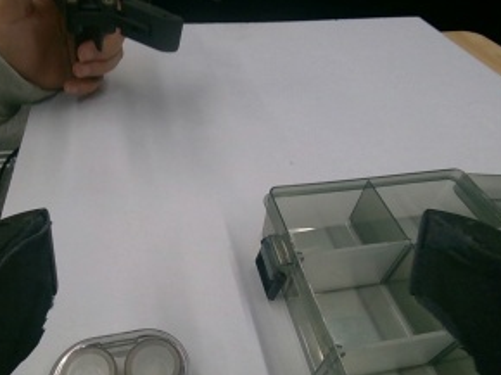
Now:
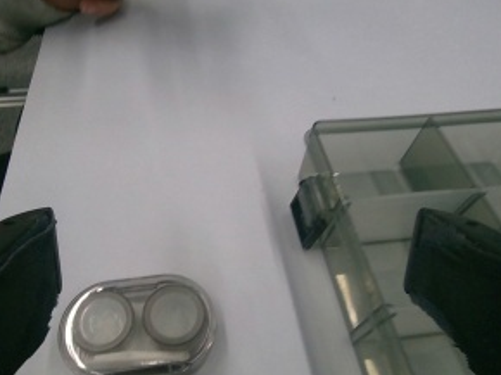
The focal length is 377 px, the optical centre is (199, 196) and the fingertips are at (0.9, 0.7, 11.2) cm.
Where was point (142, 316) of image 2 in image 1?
[124, 369]
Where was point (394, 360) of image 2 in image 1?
out of view
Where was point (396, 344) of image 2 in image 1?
out of view
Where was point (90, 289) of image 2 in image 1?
[75, 346]
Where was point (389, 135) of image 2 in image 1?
[337, 196]
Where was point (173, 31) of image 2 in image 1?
[148, 105]
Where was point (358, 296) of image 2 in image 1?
[315, 340]
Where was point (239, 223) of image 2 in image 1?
[210, 279]
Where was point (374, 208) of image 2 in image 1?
[328, 260]
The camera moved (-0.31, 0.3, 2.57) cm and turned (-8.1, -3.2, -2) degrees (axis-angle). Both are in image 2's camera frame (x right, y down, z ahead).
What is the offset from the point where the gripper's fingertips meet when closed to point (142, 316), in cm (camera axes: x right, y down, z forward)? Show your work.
Match in image 1: (124, 369)
Lens distortion: small
With the camera's turn undone = (124, 369) rotated by (8.1, 3.2, 2) degrees = (144, 305)
Parallax in y = 305 - 316 = -11 px
Pixels from centre = 305 - 196 = 109 px
Depth = (focal length · move down - pixels from centre · move ahead) / parallax = (377 · 0.3 - 109 · 2.57) / (-11) = (113.1 - 280.13) / (-11) = -167.03 / (-11) = 15.2 cm
Right of the camera = (x - centre x) · depth / focal length = (142 - 199) · 15.2 / 377 = -2.3 cm
Down from the camera = (y - centre y) · depth / focal length = (316 - 196) · 15.2 / 377 = 4.8 cm
From the fingertips = (right, down, depth) - fingertips = (-2.3, 4.8, 15.2) - (0.9, 0.7, 11.2) = (-3.2, 4.1, 4.0) cm
Between the fingers? no
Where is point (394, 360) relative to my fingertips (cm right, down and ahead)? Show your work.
Match in image 1: out of view, so can't triangulate
Depth ≈ 12.9 cm
Right of the camera = (x - centre x) · depth / focal length = (394 - 199) · 12.9 / 377 = 6.7 cm
Down from the camera = (y - centre y) · depth / focal length = (360 - 196) · 12.9 / 377 = 5.6 cm
From the fingertips = (right, down, depth) - fingertips = (6.7, 5.6, 12.9) - (0.9, 0.7, 11.2) = (5.8, 4.9, 1.7) cm
Between the fingers? no
